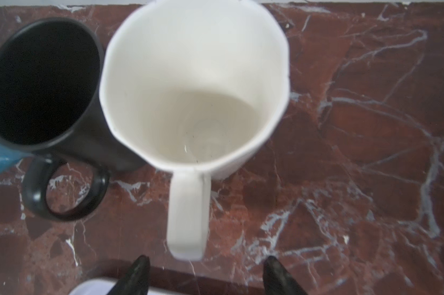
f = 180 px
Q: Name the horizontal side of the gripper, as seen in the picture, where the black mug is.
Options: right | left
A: left
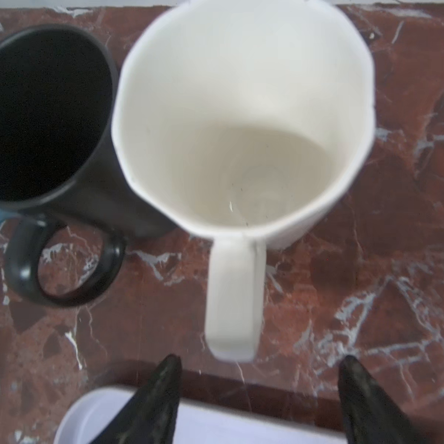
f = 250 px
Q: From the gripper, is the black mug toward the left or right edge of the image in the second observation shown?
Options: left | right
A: left
